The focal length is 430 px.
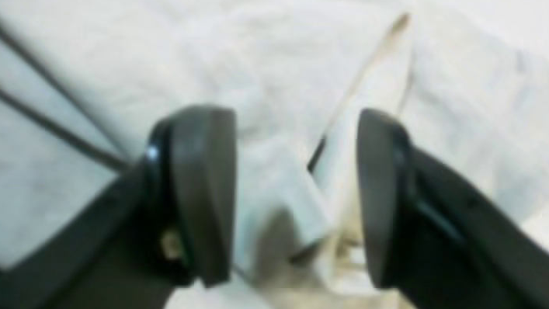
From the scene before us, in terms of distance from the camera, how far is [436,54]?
0.553 ft

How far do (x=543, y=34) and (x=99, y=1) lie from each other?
0.589 feet

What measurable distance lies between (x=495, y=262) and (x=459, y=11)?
0.14 m

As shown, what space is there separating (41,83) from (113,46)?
3.3cm

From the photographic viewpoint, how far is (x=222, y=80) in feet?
0.56

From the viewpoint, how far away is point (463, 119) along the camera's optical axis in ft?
0.54

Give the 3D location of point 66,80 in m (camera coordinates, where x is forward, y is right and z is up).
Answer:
(0.172, -0.081, 0.029)

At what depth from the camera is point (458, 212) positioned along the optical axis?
0.07 meters

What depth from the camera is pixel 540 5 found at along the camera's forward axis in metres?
0.17

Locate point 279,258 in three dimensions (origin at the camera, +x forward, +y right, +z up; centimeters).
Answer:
(16.8, 0.3, -4.2)

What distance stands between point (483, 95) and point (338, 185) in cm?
6.8

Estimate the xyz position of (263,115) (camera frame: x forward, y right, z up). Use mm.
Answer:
(171, -4, 15)

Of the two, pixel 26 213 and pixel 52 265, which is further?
pixel 26 213

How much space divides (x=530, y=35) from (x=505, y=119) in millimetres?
36

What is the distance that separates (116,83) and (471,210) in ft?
0.47

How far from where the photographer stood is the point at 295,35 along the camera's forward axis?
0.567 feet

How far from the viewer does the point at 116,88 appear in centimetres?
17.2

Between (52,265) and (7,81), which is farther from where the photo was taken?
(7,81)

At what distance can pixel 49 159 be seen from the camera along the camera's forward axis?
178mm

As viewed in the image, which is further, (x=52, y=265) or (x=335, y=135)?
(x=335, y=135)

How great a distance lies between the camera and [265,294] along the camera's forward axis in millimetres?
170
